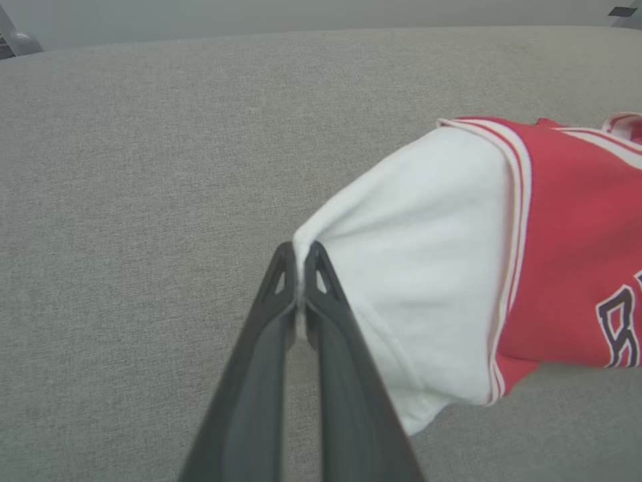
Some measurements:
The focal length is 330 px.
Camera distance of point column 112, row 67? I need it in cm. about 29.6 cm
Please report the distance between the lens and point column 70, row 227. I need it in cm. about 21.9 cm
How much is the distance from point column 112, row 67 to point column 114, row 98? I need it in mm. about 49 mm
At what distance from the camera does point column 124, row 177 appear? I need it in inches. about 9.5 in
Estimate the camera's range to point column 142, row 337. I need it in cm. about 20.0 cm
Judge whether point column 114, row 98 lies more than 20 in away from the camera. no
